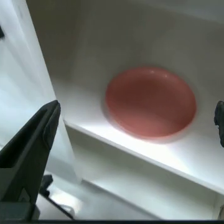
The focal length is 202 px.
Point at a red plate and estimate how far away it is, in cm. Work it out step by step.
Pixel: (152, 101)
Edges: (104, 103), (196, 103)
Span in pixels = 196 - 104 = 92 px
Actual span ≈ 15.8 cm
Distance from the camera = focal length × actual span / span in pixels = 202 × 15.8 / 92 = 34.7 cm
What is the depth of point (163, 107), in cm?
34.8
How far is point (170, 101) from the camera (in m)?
0.356
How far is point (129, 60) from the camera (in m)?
0.433
